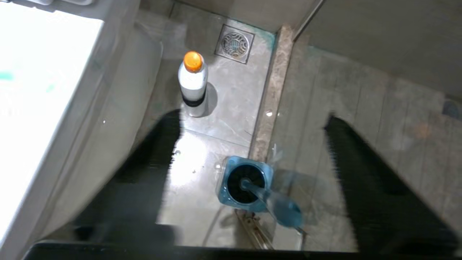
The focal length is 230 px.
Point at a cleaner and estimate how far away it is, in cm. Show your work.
Pixel: (193, 71)
Edge pixels: (179, 84), (206, 84)
Size in the image = 206 - 179 = 27 px
Physical size ≈ 5.0 cm
Distance from the camera = focal length · physical size / size in the image = 230 · 5.0 / 27 = 42.6 cm
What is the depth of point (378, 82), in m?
0.721
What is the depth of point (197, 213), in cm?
61.2
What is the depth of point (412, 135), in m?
0.698
